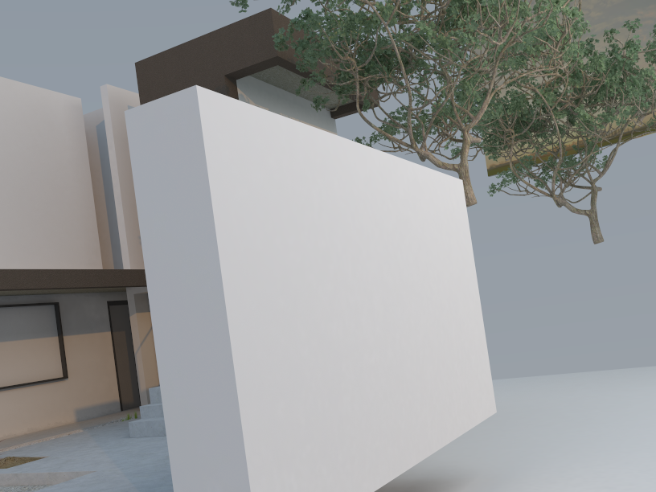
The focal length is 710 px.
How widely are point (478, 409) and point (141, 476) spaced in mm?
3076

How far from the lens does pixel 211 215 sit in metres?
3.50

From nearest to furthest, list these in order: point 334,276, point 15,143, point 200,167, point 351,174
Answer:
point 200,167
point 334,276
point 351,174
point 15,143

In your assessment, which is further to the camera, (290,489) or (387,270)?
(387,270)

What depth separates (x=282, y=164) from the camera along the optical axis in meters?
4.16

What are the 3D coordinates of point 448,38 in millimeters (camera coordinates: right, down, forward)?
(1426, -2430, 8572)

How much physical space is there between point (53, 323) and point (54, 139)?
3.26m

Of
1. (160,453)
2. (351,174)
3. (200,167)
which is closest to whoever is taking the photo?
(200,167)

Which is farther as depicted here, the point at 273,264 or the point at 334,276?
the point at 334,276

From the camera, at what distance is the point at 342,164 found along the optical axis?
4859 mm

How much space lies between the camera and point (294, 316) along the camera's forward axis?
13.1 ft

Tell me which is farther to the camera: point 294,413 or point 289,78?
point 289,78

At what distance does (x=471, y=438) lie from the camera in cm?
916

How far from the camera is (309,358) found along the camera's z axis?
4.04m

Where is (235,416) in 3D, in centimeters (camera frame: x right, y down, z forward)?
(-45, 83, 340)

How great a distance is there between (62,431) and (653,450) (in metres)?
8.13

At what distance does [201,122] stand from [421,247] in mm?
2829

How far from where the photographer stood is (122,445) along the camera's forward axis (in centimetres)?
749

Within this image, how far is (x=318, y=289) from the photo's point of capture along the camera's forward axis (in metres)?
4.28

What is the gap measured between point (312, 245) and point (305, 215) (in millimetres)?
187

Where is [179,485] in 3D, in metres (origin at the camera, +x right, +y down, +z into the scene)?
(-0.76, 1.22, 3.55)

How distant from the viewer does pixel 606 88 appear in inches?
544

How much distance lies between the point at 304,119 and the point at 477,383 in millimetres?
7733
